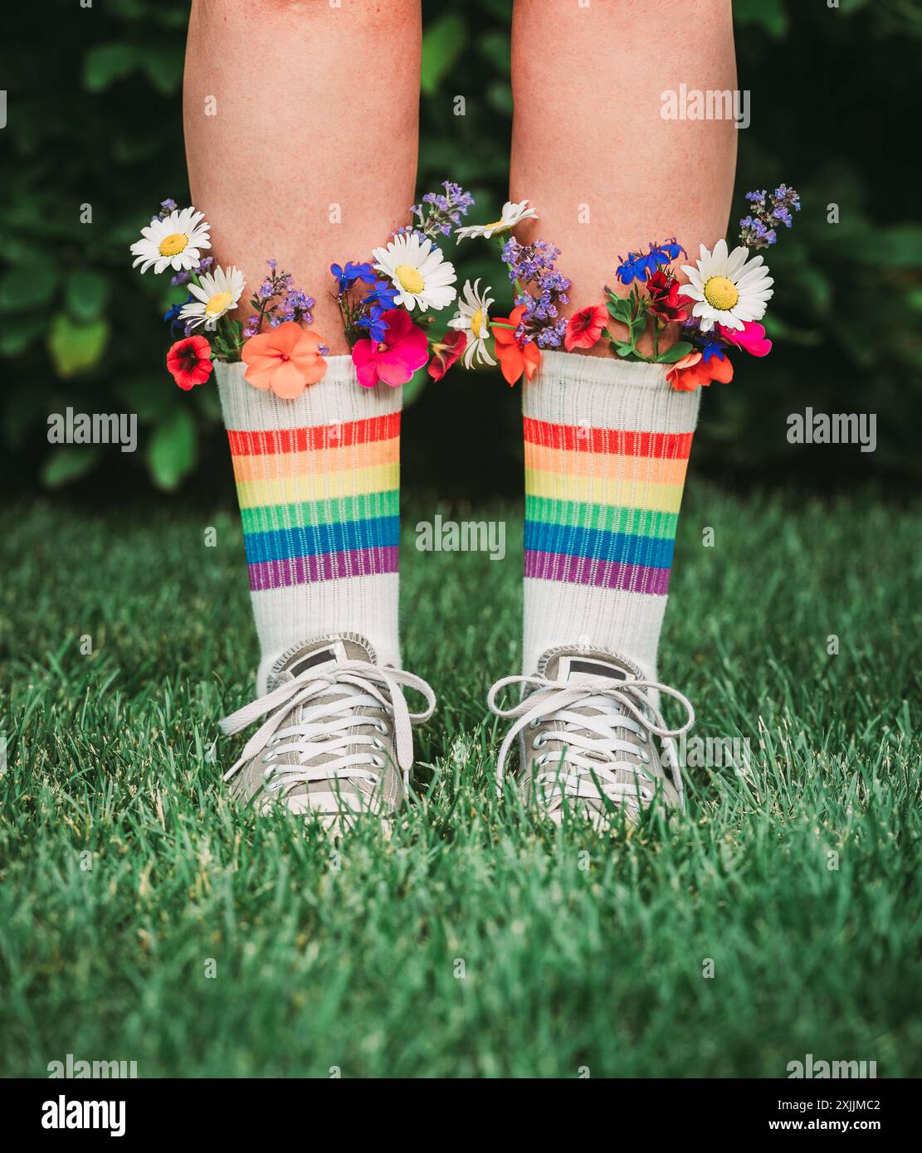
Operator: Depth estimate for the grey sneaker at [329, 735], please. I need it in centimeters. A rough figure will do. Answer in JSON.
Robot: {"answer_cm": 112}
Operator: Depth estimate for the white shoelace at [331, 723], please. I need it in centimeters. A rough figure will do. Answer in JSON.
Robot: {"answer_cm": 112}
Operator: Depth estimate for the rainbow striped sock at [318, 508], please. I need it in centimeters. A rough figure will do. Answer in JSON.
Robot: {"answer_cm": 113}
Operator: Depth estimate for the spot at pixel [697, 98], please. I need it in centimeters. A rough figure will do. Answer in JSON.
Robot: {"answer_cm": 110}
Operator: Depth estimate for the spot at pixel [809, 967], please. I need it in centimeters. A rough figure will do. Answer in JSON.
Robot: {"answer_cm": 92}
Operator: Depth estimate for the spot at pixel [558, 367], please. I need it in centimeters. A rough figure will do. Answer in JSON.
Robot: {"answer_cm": 112}
